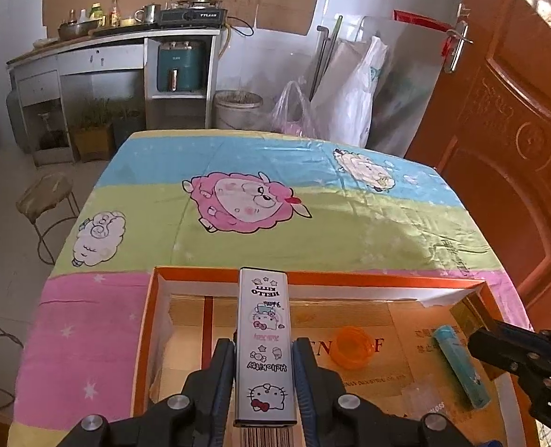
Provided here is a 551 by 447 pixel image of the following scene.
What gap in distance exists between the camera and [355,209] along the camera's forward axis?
322mm

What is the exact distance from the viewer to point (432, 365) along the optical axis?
18.5cm

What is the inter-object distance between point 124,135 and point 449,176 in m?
1.54

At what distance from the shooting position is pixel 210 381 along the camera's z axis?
8.1 centimetres

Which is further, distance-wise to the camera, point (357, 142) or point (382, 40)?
point (382, 40)

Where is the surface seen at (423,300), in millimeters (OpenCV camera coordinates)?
(137, 66, 233)

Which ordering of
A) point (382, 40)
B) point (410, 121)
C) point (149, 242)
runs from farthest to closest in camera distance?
point (382, 40) > point (410, 121) > point (149, 242)

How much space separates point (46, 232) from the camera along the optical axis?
1.00 m

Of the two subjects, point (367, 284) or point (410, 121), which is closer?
point (367, 284)

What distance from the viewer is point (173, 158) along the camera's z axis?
34.9cm

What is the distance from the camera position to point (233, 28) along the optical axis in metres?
1.44

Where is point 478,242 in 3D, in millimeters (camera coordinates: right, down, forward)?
(295, 15, 344)

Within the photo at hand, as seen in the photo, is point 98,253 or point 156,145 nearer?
point 98,253

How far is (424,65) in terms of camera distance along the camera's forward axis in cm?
106.9

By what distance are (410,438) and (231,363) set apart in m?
0.07

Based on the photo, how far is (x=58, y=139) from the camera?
135.2 cm

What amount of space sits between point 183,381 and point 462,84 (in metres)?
0.94

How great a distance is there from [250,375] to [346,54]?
1.47 meters

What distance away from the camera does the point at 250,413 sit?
0.09 meters

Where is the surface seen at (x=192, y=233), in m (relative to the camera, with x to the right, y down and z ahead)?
(-0.075, 0.008, 0.255)

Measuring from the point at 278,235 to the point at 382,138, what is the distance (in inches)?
51.83

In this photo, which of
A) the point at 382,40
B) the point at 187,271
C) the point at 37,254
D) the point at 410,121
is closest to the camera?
the point at 187,271

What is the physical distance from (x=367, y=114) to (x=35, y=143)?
6.215ft
